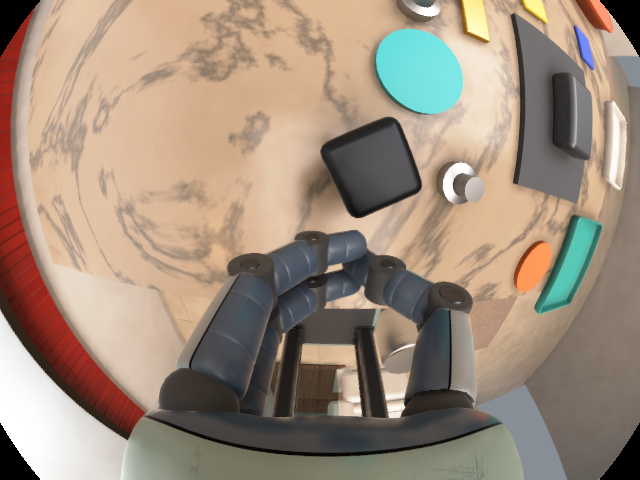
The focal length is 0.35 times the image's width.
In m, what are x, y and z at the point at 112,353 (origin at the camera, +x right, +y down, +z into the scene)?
(-1.212, 0.663, 0.765)

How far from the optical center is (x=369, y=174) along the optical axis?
11.6 centimetres

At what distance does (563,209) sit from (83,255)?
72.1 cm

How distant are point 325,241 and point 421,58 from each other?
16.1 centimetres

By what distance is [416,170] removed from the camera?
0.377 ft

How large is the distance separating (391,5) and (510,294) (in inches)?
14.15

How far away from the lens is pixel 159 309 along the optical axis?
4.282 feet

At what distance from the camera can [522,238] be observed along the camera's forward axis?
187 mm

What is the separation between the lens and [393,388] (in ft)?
4.526

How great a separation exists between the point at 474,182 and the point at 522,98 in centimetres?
12.9

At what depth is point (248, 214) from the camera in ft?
0.605

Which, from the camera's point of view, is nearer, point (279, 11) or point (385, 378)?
point (279, 11)

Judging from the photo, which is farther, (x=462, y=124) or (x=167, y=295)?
(x=167, y=295)

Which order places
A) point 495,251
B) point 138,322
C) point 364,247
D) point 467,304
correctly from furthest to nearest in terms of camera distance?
point 138,322 > point 495,251 > point 364,247 > point 467,304

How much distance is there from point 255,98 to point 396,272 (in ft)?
0.520

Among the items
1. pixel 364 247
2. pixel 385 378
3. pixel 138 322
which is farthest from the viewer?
pixel 385 378

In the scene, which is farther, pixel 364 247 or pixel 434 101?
pixel 434 101

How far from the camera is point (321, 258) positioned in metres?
0.099

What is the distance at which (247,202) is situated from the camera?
18.0cm

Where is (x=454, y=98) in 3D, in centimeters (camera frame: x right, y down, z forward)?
(10.8, -11.3, 13.0)

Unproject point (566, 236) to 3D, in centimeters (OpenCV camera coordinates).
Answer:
(35.6, -0.5, 17.6)

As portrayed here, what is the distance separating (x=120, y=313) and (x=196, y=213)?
54.56 inches

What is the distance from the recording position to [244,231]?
0.191m
